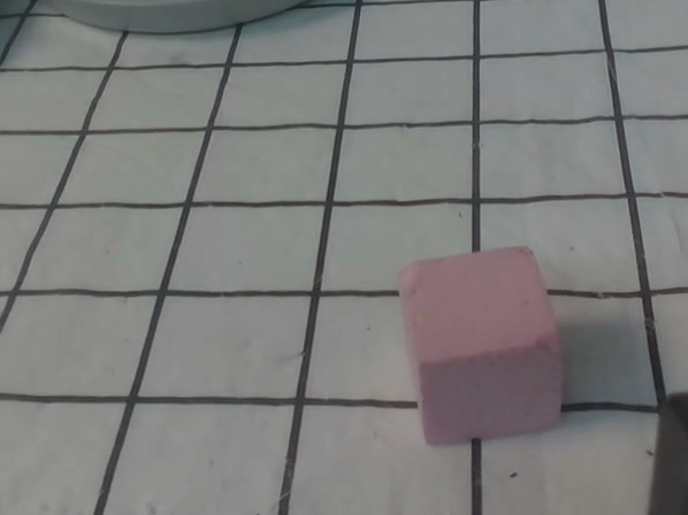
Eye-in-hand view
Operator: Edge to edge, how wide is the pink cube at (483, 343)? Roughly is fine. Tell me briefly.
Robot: To fit around the pink cube at (483, 343), the fingers should spread 0.04 metres.
